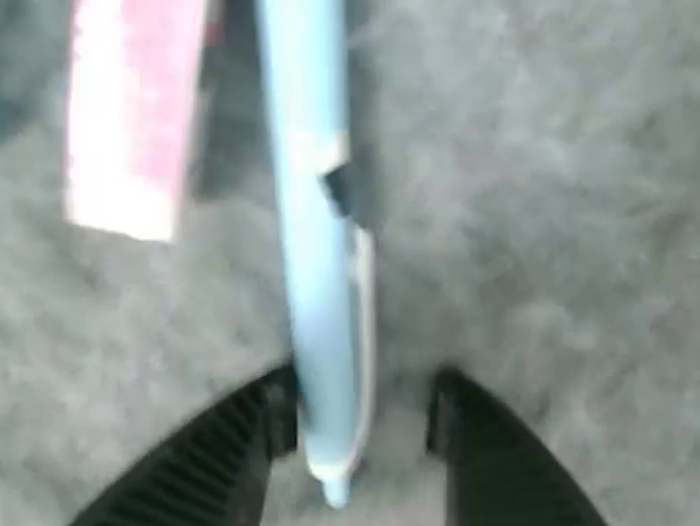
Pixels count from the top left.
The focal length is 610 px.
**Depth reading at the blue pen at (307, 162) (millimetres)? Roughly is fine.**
97

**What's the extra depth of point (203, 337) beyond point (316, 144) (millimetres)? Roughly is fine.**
20

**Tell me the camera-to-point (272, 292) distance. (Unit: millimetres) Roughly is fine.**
112

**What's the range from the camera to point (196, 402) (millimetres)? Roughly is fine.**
121

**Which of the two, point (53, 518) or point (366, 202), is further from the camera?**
point (53, 518)

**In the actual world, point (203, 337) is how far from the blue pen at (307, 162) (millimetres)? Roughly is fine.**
41

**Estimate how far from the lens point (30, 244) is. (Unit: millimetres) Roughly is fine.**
110

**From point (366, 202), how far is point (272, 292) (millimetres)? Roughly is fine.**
24

